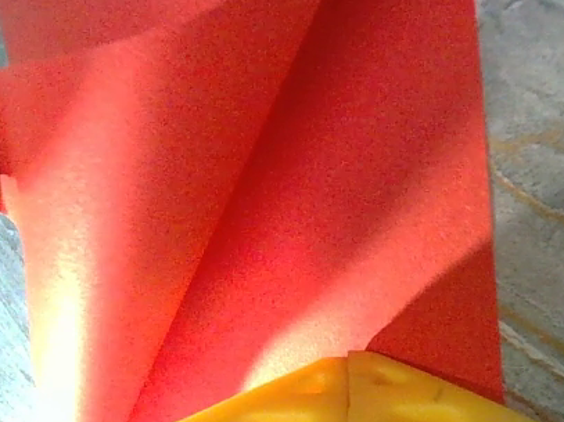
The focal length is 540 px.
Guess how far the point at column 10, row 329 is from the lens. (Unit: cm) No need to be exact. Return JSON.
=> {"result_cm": 20}
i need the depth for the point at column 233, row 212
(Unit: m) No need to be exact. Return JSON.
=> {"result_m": 0.10}
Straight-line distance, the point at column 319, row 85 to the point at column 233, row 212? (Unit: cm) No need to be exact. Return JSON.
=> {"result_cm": 3}
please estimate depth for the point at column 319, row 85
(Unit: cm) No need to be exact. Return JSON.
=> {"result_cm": 7}
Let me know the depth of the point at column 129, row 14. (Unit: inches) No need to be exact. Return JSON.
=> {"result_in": 4}
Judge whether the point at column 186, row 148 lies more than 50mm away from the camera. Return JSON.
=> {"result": true}
